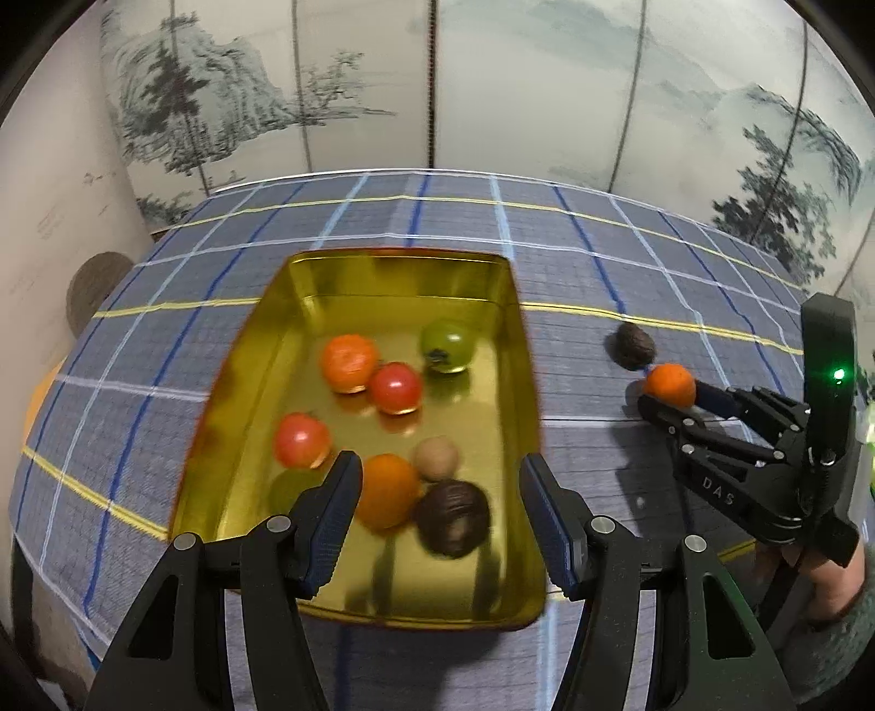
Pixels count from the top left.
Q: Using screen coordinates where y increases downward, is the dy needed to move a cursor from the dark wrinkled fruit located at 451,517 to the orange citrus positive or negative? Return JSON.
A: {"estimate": "negative"}
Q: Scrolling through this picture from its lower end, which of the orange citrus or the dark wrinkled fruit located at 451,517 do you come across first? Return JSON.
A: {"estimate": "the dark wrinkled fruit"}
